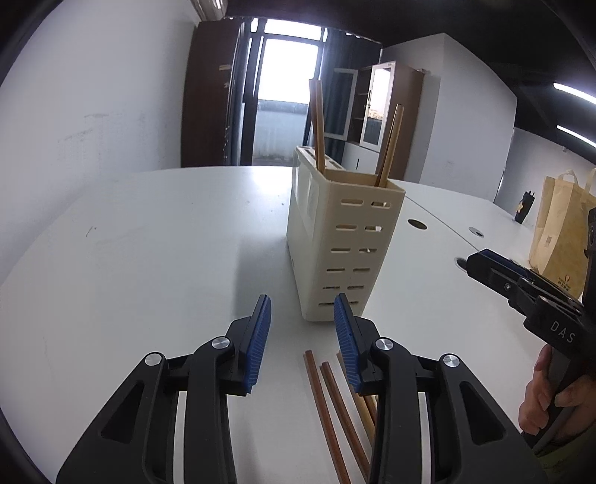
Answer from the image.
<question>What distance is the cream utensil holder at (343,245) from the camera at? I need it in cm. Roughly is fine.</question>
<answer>The depth is 20 cm.</answer>
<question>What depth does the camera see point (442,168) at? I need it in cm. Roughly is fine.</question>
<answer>Maybe 204 cm.</answer>
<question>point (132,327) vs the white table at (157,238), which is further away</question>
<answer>Looks like the white table at (157,238).</answer>
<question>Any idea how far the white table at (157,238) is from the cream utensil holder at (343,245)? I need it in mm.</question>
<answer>Estimated: 336 mm.</answer>
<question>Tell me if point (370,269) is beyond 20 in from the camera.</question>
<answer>No</answer>
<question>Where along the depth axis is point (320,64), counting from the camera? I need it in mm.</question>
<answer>The depth is 2388 mm.</answer>
